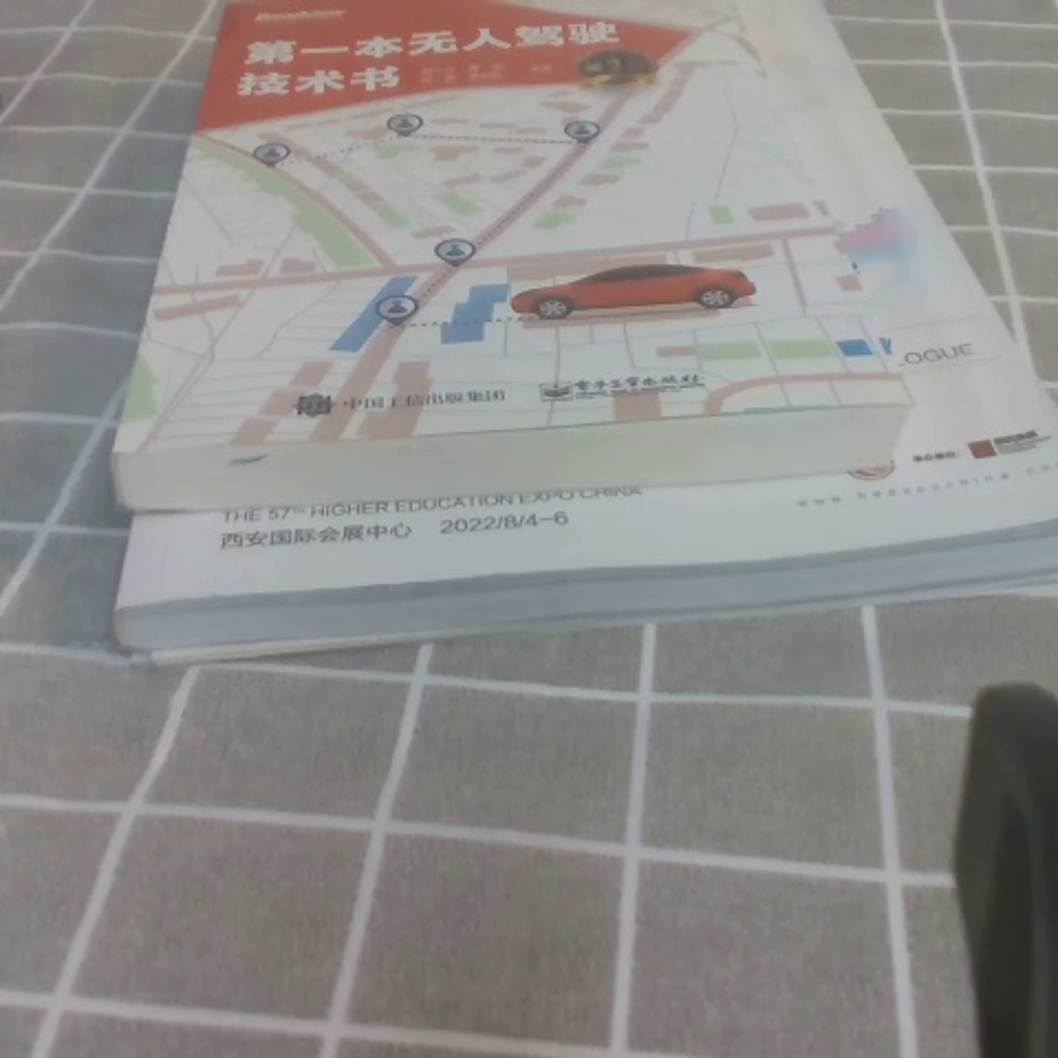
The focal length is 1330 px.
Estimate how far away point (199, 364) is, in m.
0.31
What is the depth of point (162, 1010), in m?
0.23
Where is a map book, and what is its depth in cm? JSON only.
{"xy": [554, 289], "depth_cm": 32.7}
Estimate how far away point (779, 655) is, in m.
0.28
